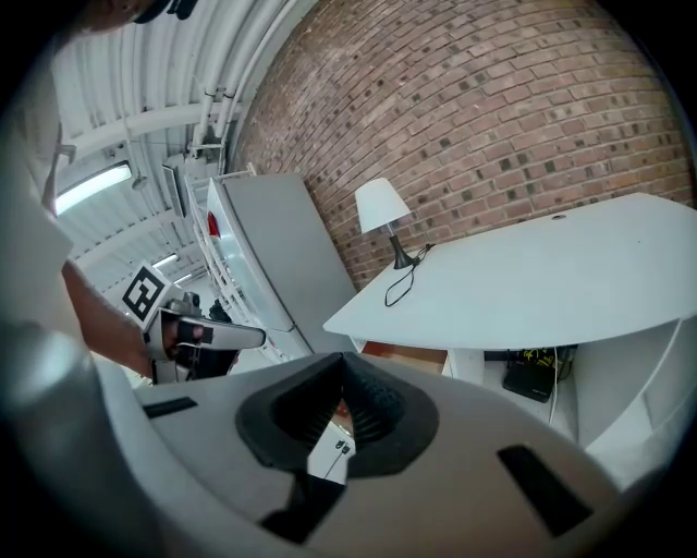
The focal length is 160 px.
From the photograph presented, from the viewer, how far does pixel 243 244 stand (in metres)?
0.688

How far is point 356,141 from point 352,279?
0.892 metres

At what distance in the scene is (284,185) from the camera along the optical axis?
0.903m

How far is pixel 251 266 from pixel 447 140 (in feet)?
3.326

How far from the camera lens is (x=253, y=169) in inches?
51.09

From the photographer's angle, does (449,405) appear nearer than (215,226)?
Yes

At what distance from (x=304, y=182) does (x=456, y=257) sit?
1078 mm

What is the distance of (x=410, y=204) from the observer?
2.419 ft

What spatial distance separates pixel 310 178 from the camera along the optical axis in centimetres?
103.0

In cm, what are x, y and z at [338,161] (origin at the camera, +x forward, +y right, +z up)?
(85.6, -4.6, 65.1)

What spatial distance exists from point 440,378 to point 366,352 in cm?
52.9

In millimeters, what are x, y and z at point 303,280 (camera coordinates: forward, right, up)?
(885, -234, -39)

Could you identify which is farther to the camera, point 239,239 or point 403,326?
point 239,239

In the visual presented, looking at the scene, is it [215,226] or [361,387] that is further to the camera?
[215,226]

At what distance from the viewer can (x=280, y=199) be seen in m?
0.868

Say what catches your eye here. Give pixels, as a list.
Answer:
- desk (545, 277)

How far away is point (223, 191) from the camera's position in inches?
25.42

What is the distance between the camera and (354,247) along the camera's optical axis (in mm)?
1077
